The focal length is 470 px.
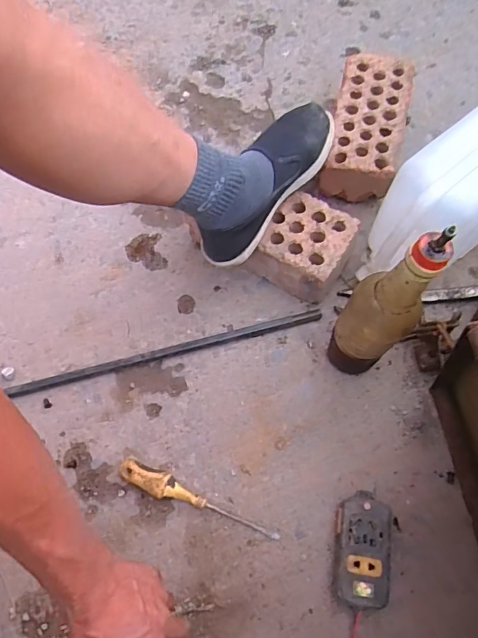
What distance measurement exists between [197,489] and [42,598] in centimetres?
22.3

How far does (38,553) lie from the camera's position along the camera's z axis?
35.6cm

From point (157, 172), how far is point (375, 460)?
0.442m

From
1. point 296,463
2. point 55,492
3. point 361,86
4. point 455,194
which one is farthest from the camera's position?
point 361,86

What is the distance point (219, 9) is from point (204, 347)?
793 millimetres

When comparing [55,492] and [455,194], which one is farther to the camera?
[455,194]

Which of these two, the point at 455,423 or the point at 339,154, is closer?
the point at 455,423

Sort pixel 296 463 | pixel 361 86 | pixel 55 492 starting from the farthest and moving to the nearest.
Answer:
1. pixel 361 86
2. pixel 296 463
3. pixel 55 492

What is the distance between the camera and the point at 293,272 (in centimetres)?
64.8

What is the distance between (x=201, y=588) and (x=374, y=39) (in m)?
1.027

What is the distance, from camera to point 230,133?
868 mm

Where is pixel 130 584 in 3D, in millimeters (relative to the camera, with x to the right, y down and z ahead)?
(-100, 245, 432)

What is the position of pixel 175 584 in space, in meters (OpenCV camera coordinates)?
(-0.076, 0.321, 0.568)

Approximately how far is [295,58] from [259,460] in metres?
0.797

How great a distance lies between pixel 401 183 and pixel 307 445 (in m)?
0.352

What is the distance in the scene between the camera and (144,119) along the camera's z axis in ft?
1.393

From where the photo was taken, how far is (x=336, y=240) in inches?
25.45

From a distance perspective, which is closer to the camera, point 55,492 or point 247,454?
point 55,492

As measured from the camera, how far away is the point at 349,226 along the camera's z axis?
650 millimetres

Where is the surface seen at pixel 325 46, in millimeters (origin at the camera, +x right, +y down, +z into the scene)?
(179, -562, 969)

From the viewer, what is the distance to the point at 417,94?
88.0 centimetres

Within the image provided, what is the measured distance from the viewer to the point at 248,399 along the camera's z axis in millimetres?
649

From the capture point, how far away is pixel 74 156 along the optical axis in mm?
377
